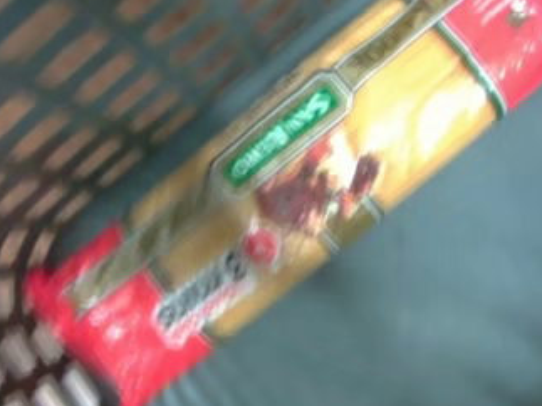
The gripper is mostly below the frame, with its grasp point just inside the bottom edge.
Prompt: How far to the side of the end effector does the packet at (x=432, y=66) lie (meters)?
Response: right 0.072 meters

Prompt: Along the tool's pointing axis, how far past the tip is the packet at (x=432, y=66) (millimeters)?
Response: 190 millimeters

